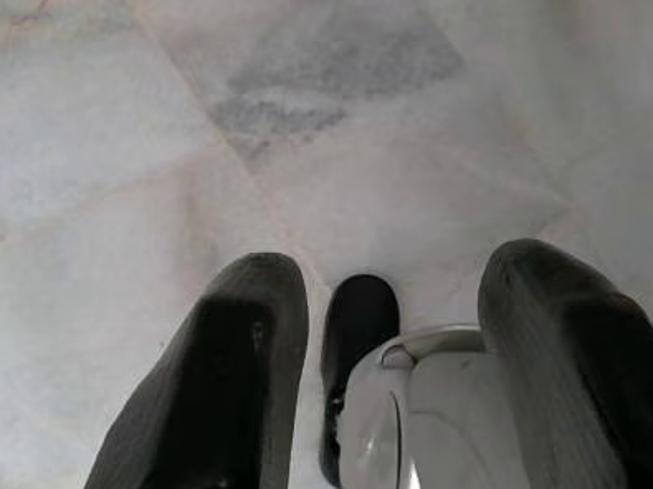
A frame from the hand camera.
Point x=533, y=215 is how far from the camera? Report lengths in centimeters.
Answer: 68.5 cm, roughly.
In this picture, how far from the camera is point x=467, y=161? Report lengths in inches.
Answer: Its depth is about 27.2 in.
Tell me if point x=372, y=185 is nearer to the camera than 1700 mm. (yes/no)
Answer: yes
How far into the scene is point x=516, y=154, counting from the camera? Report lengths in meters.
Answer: 0.691 m from the camera.
